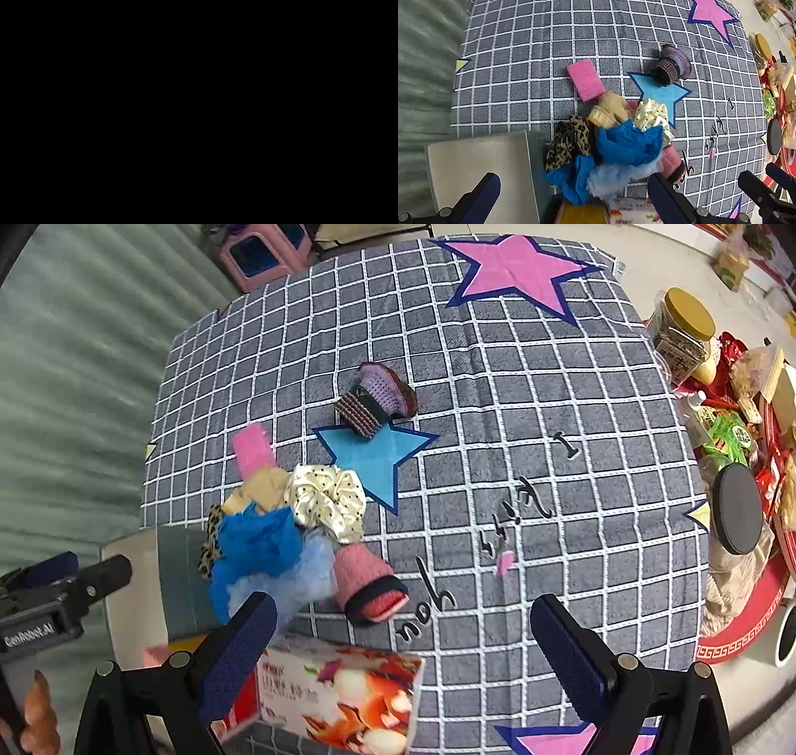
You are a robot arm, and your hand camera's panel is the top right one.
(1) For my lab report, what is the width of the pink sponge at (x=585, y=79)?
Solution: 4.7 cm.
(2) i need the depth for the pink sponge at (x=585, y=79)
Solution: 30.0 cm.
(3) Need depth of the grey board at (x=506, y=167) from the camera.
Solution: 22.6 cm.
